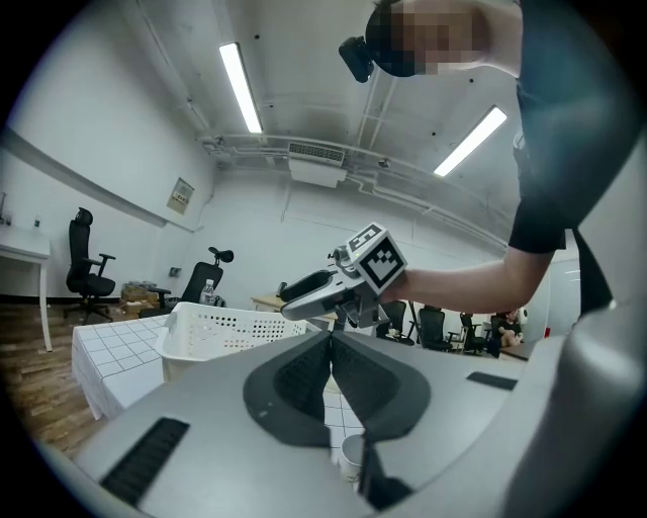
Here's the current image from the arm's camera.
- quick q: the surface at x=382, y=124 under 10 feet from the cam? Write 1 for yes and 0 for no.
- 1
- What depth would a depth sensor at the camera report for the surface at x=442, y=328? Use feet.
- 7.8 feet.
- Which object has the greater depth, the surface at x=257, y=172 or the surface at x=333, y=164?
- The surface at x=257, y=172.
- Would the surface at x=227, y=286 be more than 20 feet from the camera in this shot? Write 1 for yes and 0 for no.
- 0
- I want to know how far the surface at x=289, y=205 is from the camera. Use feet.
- 9.2 feet.
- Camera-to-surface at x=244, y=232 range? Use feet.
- 8.8 feet.
